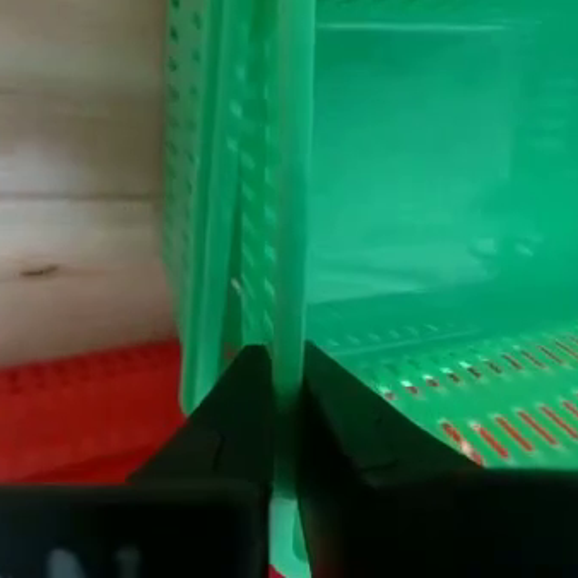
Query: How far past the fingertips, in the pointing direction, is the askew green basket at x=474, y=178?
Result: 124 millimetres.
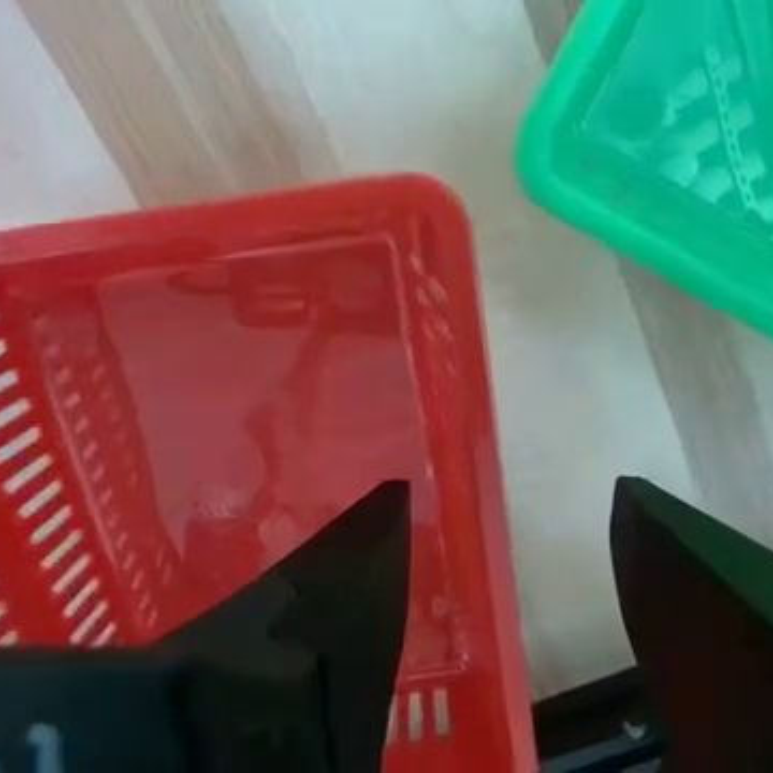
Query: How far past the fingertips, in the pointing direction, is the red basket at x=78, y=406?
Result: 56 millimetres.
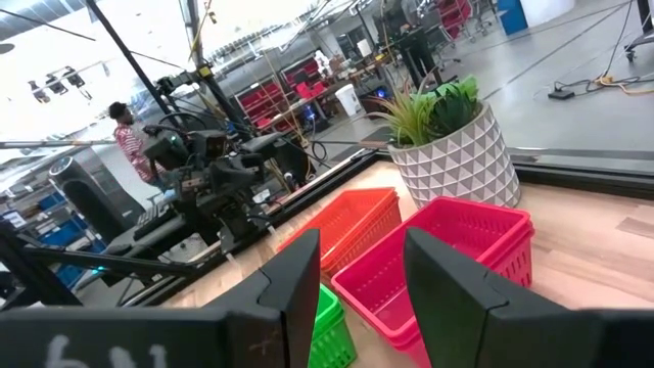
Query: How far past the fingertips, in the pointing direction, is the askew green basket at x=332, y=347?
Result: 132 millimetres.
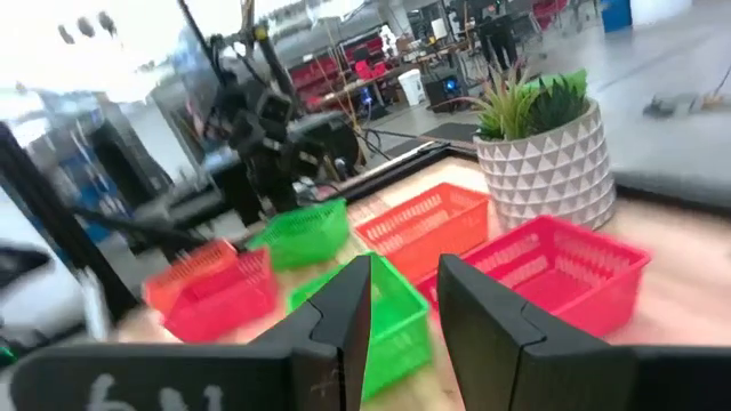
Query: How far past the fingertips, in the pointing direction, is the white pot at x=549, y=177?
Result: 276 millimetres.
